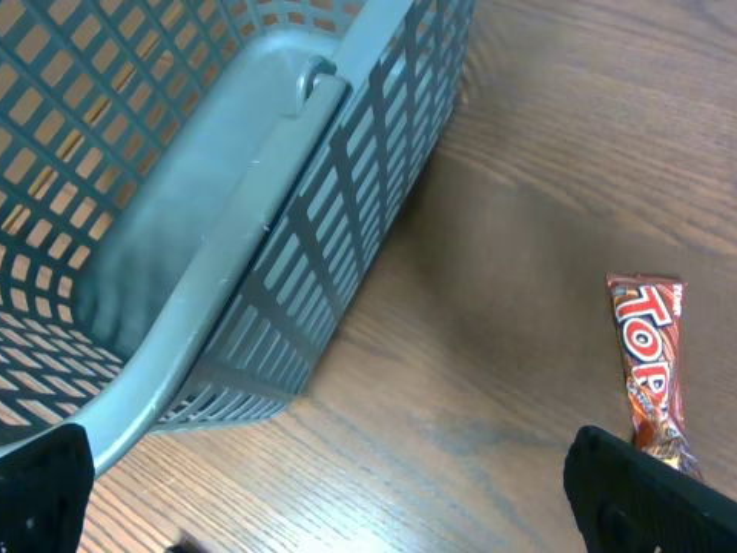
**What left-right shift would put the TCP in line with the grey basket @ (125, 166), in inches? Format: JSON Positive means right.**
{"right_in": -7.0}

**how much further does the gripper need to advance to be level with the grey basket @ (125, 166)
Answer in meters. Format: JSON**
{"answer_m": 0.368}

